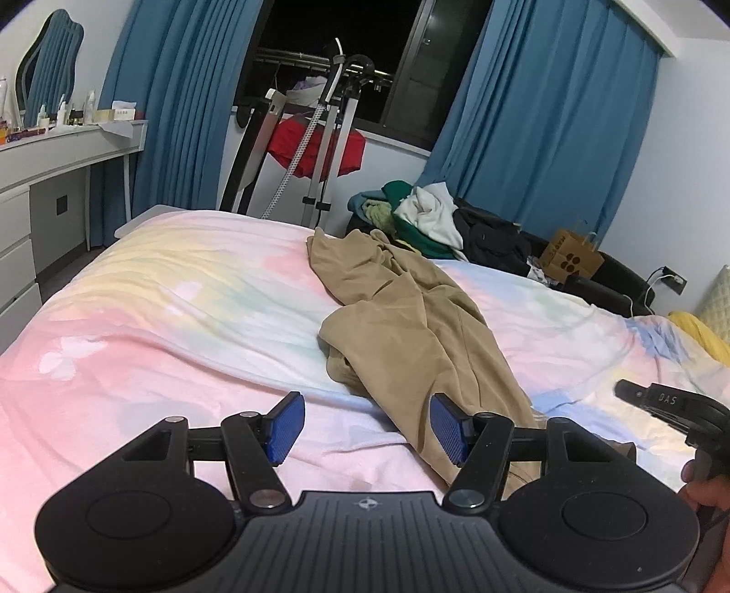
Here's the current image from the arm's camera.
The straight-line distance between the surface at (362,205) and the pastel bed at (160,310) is 124cm.
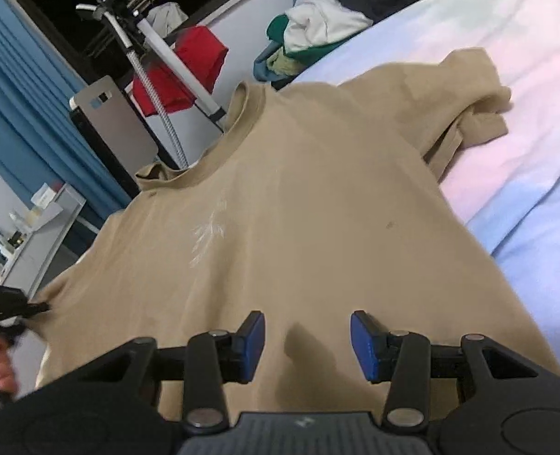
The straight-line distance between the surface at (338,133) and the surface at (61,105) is 187cm.
